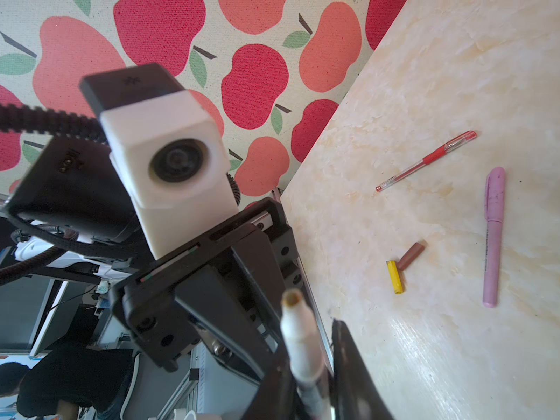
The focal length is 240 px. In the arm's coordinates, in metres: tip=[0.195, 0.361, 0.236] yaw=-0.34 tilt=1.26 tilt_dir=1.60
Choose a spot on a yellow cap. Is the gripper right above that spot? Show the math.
Yellow cap: at (391, 263)
Going straight down, the gripper lands at: (495, 358)
Error right in the image ≈ -0.077 m
Error up in the image ≈ 0.106 m
Image right, in the arm's axes = (cos(yaw), sin(yaw)) = (cos(-0.34), sin(-0.34)) = (0.943, -0.333)
Image up, in the arm's axes = (-sin(yaw), cos(yaw)) = (0.333, 0.943)
Move = error right · image right + error up · image up = -0.077 · (0.943, -0.333) + 0.106 · (0.333, 0.943) = (-0.037, 0.126) m
New position = tip + move = (0.195, 0.361) + (-0.037, 0.126) = (0.158, 0.487) m
Distance to move = √((-0.037)² + 0.126²) = 0.131 m
Lined up (within 0.02 m)? 0.131 ≥ 0.02, so no
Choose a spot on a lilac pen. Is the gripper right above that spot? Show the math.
Lilac pen: at (494, 204)
Going straight down, the gripper lands at: (495, 358)
Error right in the image ≈ 0.054 m
Error up in the image ≈ 0.125 m
Image right, in the arm's axes = (cos(yaw), sin(yaw)) = (cos(-0.34), sin(-0.34)) = (0.943, -0.333)
Image up, in the arm's axes = (-sin(yaw), cos(yaw)) = (0.333, 0.943)
Move = error right · image right + error up · image up = 0.054 · (0.943, -0.333) + 0.125 · (0.333, 0.943) = (0.093, 0.100) m
New position = tip + move = (0.195, 0.361) + (0.093, 0.100) = (0.288, 0.461) m
Distance to move = √(0.093² + 0.100²) = 0.137 m
Lined up (within 0.02 m)? 0.137 ≥ 0.02, so no
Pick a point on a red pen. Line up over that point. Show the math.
Red pen: at (456, 142)
Going straight down, the gripper lands at: (495, 358)
Error right in the image ≈ 0.049 m, ignoring height (the point only appears left of the landing spot because of the viewpoint)
Error up in the image ≈ 0.224 m
Image right, in the arm's axes = (cos(yaw), sin(yaw)) = (cos(-0.34), sin(-0.34)) = (0.943, -0.333)
Image up, in the arm's axes = (-sin(yaw), cos(yaw)) = (0.333, 0.943)
Move = error right · image right + error up · image up = 0.049 · (0.943, -0.333) + 0.224 · (0.333, 0.943) = (0.121, 0.195) m
New position = tip + move = (0.195, 0.361) + (0.121, 0.195) = (0.316, 0.556) m
Distance to move = √(0.121² + 0.195²) = 0.229 m
Lined up before the move (within 0.02 m)? 0.229 ≥ 0.02, so no
